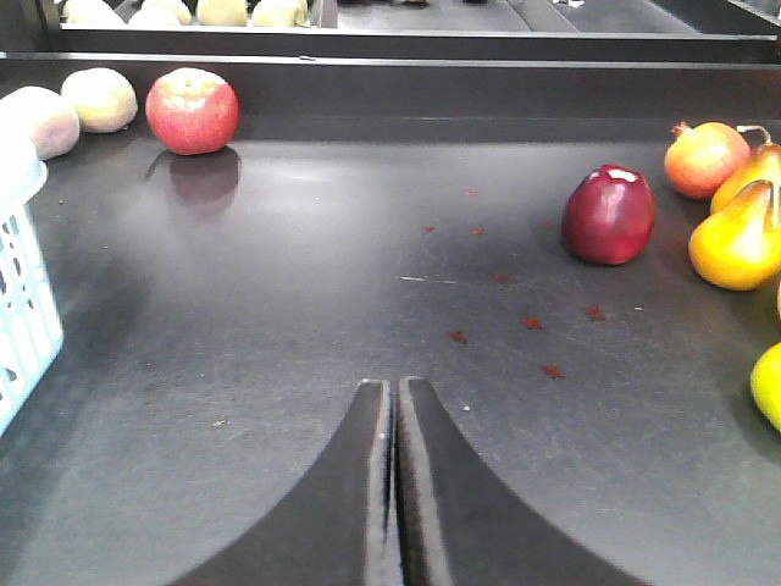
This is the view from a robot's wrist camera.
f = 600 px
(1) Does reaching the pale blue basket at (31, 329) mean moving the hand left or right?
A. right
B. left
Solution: B
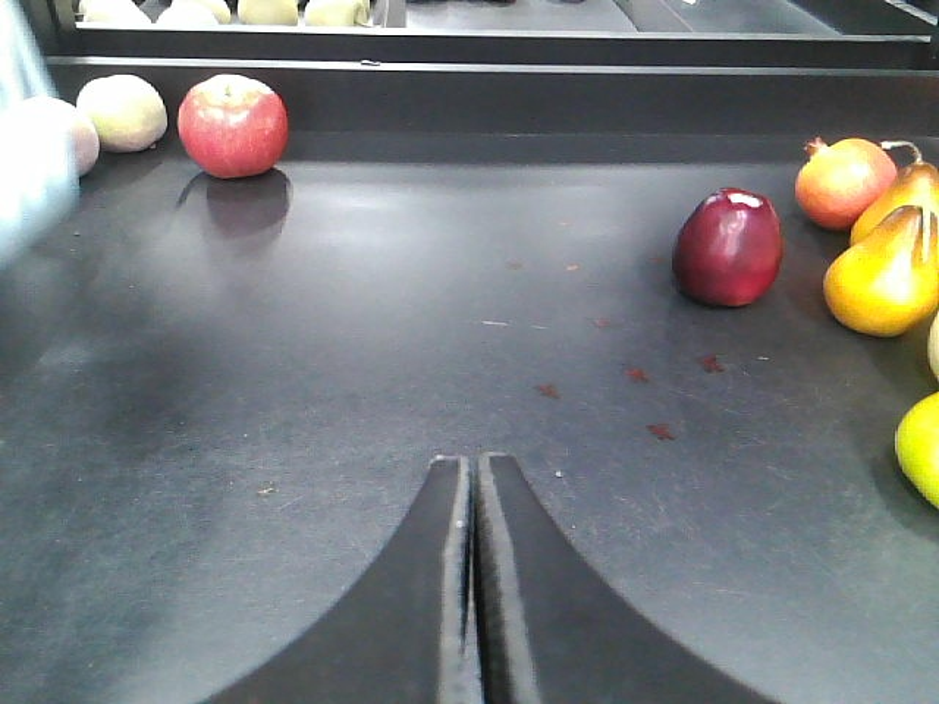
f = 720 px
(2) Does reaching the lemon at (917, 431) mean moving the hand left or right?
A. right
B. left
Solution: A
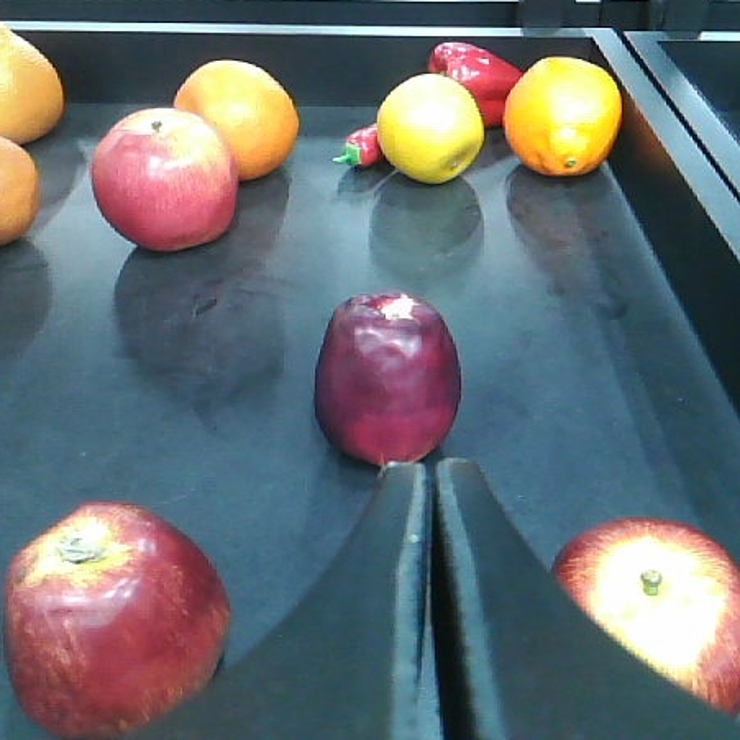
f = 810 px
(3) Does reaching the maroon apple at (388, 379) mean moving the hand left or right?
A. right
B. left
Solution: B
